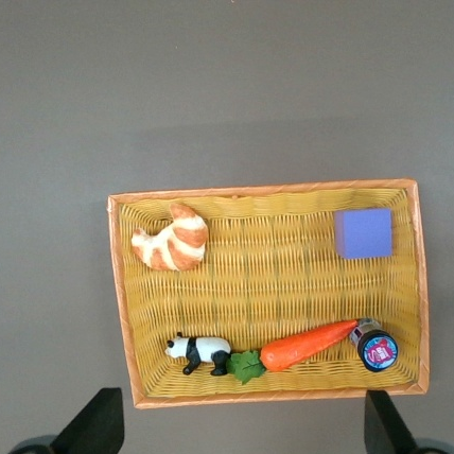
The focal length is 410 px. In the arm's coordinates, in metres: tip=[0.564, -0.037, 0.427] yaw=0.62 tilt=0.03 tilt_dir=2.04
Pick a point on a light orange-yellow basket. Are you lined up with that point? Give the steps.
Light orange-yellow basket: pixel (272, 280)
Spot straight below the gripper: (261, 284)
Offset right in the image ≈ 0.015 m
Offset up in the image ≈ 0.005 m
Image right, in the arm's axes = (cos(yaw), sin(yaw)) = (cos(0.62), sin(0.62)) = (0.814, 0.581)
Image up, in the arm's axes = (-sin(yaw), cos(yaw)) = (-0.581, 0.814)
Move = offset right × image right + offset up × image up = 0.015 × (0.814, 0.581) + 0.005 × (-0.581, 0.814) = (0.009, 0.013) m
Goal = tip + move = (0.564, -0.037) + (0.009, 0.013) = (0.573, -0.024) m
Length of the move = √(0.009² + 0.013²) = 0.016 m
Lined up (within 0.02 m)? 0.016 < 0.02, so yes
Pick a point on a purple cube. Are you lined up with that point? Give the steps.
Purple cube: pixel (362, 230)
Spot straight below the gripper: (261, 284)
Offset right in the image ≈ 0.131 m
Offset up in the image ≈ 0.074 m
Image right, in the arm's axes = (cos(yaw), sin(yaw)) = (cos(0.62), sin(0.62)) = (0.814, 0.581)
Image up, in the arm's axes = (-sin(yaw), cos(yaw)) = (-0.581, 0.814)
Move = offset right × image right + offset up × image up = 0.131 × (0.814, 0.581) + 0.074 × (-0.581, 0.814) = (0.064, 0.136) m
Goal = tip + move = (0.564, -0.037) + (0.064, 0.136) = (0.628, 0.099) m
Length of the move = √(0.064² + 0.136²) = 0.150 m
Lined up (within 0.02 m)? 0.150 ≥ 0.02, so no
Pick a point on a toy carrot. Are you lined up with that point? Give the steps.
Toy carrot: pixel (289, 350)
Spot straight below the gripper: (261, 284)
Offset right in the image ≈ 0.036 m
Offset up in the image ≈ -0.089 m
Image right, in the arm's axes = (cos(yaw), sin(yaw)) = (cos(0.62), sin(0.62)) = (0.814, 0.581)
Image up, in the arm's axes = (-sin(yaw), cos(yaw)) = (-0.581, 0.814)
Move = offset right × image right + offset up × image up = 0.036 × (0.814, 0.581) + (-0.089) × (-0.581, 0.814) = (0.081, -0.052) m
Goal = tip + move = (0.564, -0.037) + (0.081, -0.052) = (0.645, -0.089) m
Length of the move = √(0.081² + (-0.052)²) = 0.096 m
Lined up (within 0.02 m)? 0.096 ≥ 0.02, so no
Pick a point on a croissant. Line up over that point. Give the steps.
Croissant: pixel (177, 248)
Spot straight below the gripper: (261, 284)
Offset right in the image ≈ -0.108 m
Offset up in the image ≈ 0.056 m
Image right, in the arm's axes = (cos(yaw), sin(yaw)) = (cos(0.62), sin(0.62)) = (0.814, 0.581)
Image up, in the arm's axes = (-sin(yaw), cos(yaw)) = (-0.581, 0.814)
Move = offset right × image right + offset up × image up = -0.108 × (0.814, 0.581) + 0.056 × (-0.581, 0.814) = (-0.120, -0.017) m
Goal = tip + move = (0.564, -0.037) + (-0.120, -0.017) = (0.444, -0.054) m
Length of the move = √((-0.120)² + (-0.017)²) = 0.121 m
Lined up before moving (within 0.02 m)? 0.121 ≥ 0.02, so no
